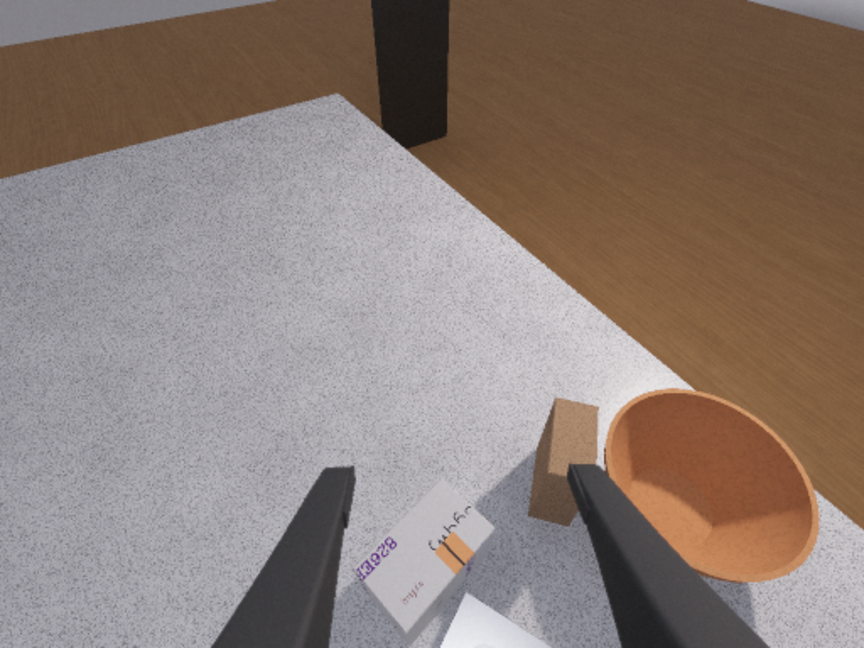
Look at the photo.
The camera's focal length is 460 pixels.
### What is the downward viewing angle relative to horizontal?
49 degrees

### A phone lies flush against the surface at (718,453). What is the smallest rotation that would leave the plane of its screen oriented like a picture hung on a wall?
30 degrees

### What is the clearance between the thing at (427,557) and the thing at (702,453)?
87 mm

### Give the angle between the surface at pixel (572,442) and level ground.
0 degrees

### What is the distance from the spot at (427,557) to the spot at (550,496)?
101 mm

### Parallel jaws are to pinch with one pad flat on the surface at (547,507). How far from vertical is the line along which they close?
90 degrees

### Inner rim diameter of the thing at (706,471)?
131 mm

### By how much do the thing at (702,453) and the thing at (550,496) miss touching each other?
9 mm

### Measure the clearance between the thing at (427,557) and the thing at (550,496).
45 mm

